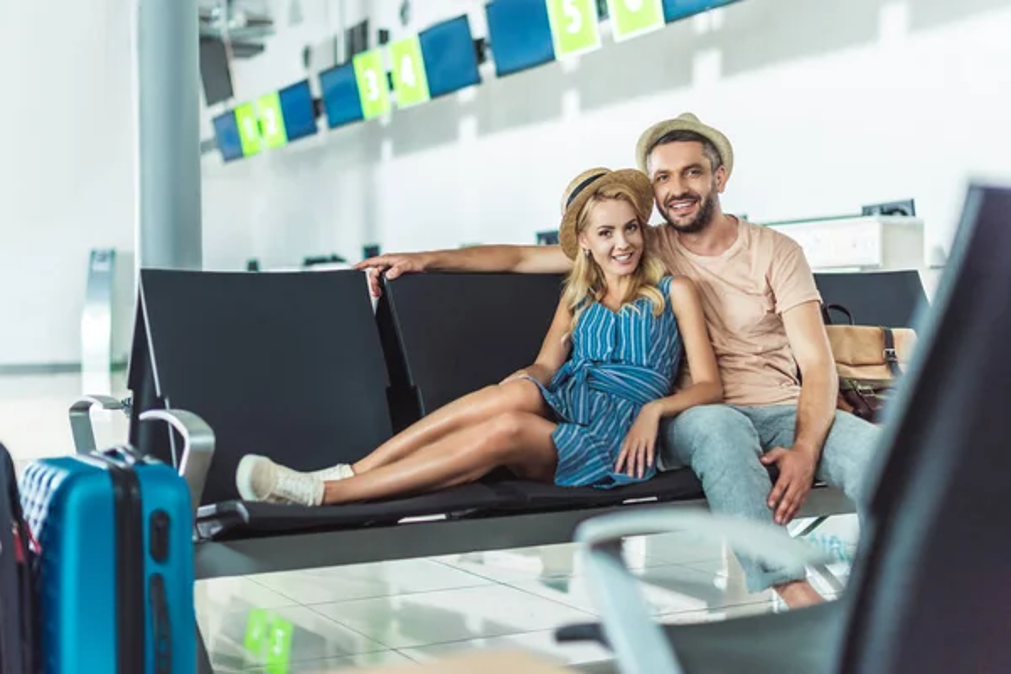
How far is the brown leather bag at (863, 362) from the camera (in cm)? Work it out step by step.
Endpoints: (824, 305), (874, 421)
Actual size ≈ 34.4 cm
Size in pixels = √((874 - 824)² + (421 - 305)²) = 126 px
Focal length ≈ 1220 px
Depth = focal length × actual size / size in pixels = 1220 × 34.4 / 126 = 333.1 cm
